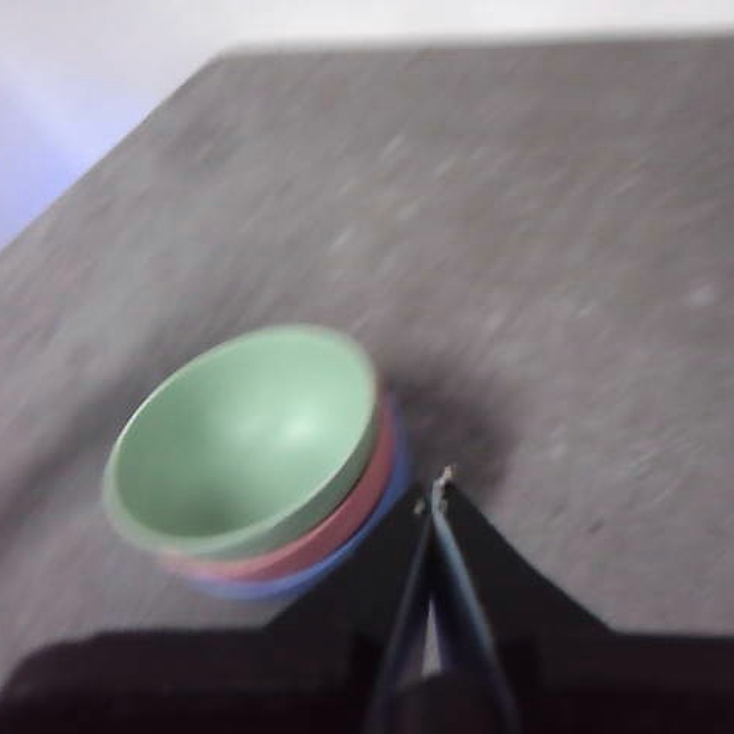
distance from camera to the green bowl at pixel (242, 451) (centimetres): 44.0
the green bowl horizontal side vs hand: left
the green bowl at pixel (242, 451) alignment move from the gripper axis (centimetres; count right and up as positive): [-12.1, -13.9]
